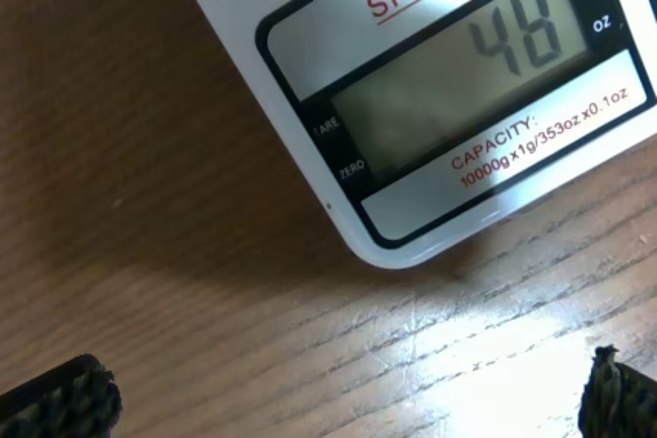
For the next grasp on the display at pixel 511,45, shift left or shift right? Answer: right
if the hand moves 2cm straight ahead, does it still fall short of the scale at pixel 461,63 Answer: Yes.
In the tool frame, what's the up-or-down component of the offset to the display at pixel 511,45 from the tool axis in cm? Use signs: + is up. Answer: 5.9
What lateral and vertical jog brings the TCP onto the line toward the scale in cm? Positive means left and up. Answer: (-2.4, 5.5)
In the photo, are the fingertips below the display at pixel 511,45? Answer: Yes.
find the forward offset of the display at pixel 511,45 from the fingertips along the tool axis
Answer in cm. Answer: 3.6
